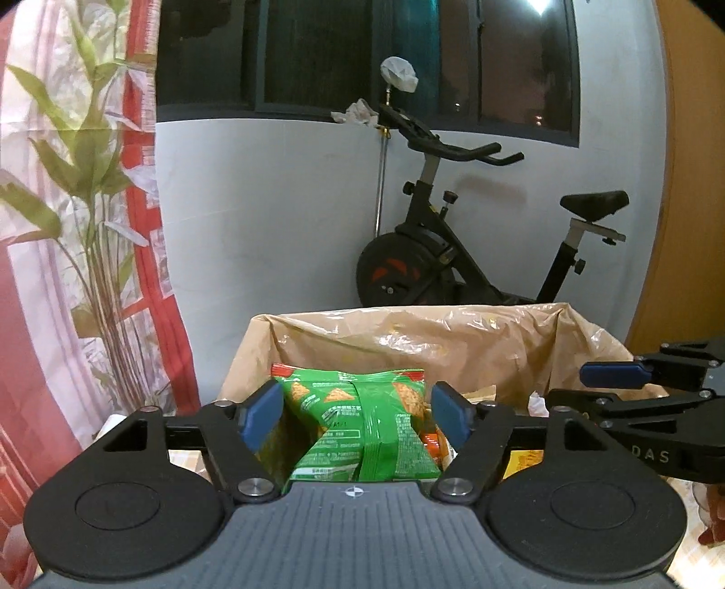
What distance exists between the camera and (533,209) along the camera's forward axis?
1151mm

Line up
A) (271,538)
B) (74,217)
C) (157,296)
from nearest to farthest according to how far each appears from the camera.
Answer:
(271,538), (74,217), (157,296)

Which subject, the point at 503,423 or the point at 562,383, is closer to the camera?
the point at 503,423

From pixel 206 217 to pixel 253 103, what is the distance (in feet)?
1.591

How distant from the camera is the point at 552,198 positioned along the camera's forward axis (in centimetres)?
108.5

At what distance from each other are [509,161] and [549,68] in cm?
48.8

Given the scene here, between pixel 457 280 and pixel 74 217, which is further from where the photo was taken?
pixel 457 280

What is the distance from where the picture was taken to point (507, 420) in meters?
0.088

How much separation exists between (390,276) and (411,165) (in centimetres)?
55.5

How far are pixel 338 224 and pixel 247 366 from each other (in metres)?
1.268

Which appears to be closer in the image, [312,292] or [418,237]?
[418,237]

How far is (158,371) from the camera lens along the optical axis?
0.586m

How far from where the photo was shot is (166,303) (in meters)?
0.619

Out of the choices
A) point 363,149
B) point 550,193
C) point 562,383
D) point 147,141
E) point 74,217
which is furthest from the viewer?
point 363,149

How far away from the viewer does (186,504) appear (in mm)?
49

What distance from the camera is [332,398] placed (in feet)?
0.704

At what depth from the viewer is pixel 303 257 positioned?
4.315ft

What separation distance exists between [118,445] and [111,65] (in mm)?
587

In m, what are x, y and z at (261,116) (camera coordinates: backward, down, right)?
(-1.044, -0.675, -0.327)

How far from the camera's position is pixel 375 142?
4.773 ft

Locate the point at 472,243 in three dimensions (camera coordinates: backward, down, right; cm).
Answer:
(-137.9, -26.8, 51.2)

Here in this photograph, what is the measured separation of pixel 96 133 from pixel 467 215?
4.395 ft

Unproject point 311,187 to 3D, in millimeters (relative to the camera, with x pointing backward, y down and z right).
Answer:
(-1255, -458, -160)
